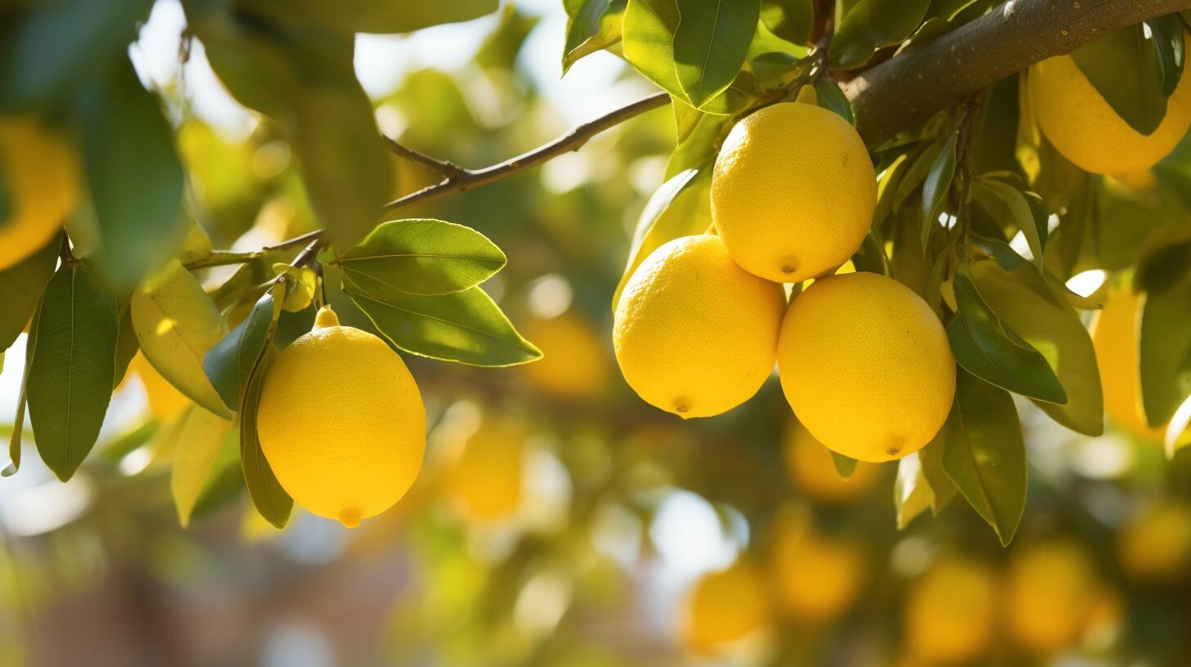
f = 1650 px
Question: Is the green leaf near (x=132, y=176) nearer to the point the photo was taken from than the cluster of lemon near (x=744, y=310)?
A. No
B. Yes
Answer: B

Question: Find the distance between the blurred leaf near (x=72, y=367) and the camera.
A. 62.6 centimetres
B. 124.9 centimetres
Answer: A

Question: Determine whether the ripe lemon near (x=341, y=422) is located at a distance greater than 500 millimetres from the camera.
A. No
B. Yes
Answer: B

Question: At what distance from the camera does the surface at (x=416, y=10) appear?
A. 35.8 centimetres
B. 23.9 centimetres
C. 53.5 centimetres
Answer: C

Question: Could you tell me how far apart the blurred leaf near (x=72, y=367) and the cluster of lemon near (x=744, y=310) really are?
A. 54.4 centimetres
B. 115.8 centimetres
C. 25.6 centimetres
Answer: C

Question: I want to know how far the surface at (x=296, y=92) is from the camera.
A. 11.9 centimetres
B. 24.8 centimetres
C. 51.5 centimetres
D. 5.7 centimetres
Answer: C

